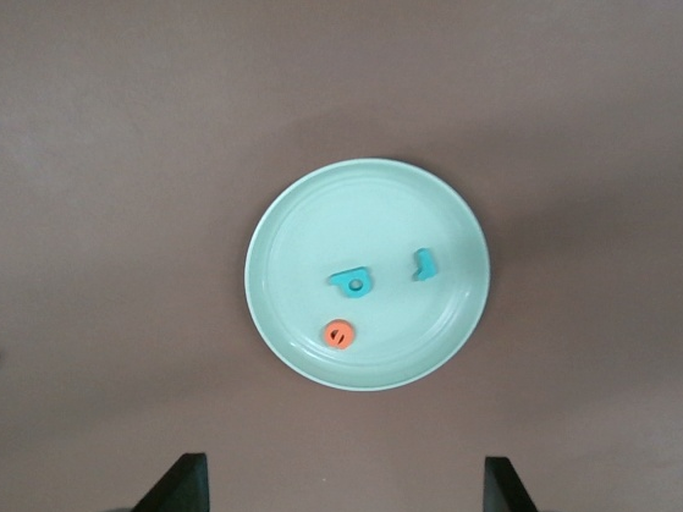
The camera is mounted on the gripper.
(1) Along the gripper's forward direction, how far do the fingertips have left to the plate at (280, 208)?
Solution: Looks like 0.21 meters.
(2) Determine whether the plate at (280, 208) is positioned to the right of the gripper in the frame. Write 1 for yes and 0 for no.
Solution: 0
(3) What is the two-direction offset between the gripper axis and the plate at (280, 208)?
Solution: The gripper should go 0.06 meters to the left and 0.10 meters up.
